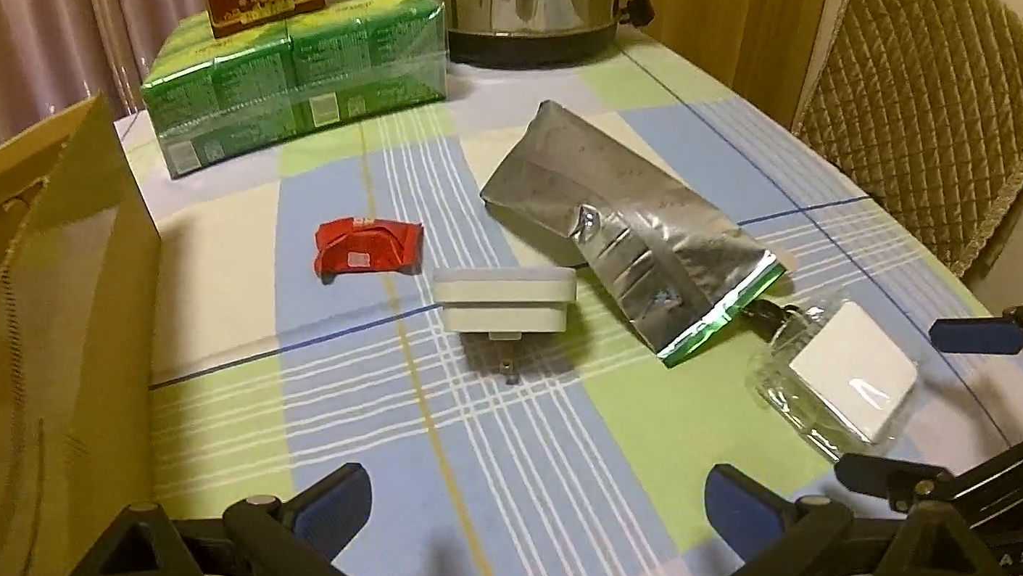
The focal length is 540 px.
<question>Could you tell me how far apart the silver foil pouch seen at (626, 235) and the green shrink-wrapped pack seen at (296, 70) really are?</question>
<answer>about 30.7 centimeters</answer>
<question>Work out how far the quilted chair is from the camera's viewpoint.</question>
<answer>about 61.5 centimeters</answer>
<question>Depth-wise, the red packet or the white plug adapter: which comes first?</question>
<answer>the white plug adapter</answer>
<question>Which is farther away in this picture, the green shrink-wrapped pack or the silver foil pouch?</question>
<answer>the green shrink-wrapped pack</answer>
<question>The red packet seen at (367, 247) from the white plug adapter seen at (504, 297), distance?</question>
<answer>about 11.8 centimeters</answer>
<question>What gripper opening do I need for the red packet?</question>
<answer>about 3.2 centimeters</answer>
